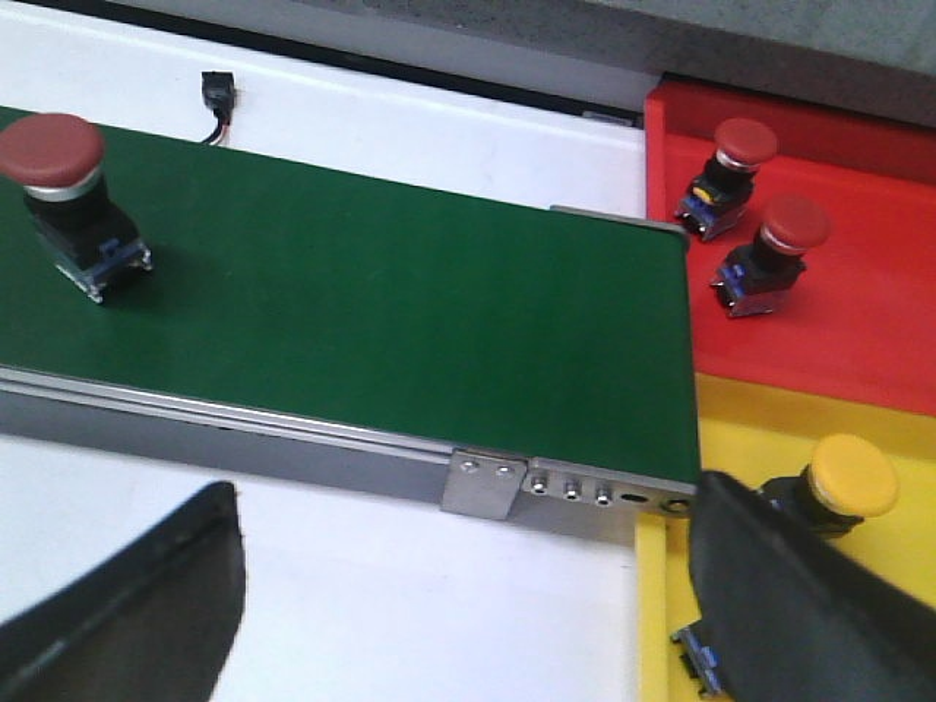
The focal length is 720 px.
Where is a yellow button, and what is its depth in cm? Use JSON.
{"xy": [853, 478], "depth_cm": 31.2}
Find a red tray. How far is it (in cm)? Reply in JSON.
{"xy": [853, 335], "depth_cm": 45.2}
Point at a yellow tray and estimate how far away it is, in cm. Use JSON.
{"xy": [758, 430], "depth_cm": 40.7}
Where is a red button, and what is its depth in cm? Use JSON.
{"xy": [47, 149], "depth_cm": 27.7}
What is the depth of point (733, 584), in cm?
9.9
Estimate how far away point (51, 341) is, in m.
0.312
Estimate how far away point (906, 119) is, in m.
0.498
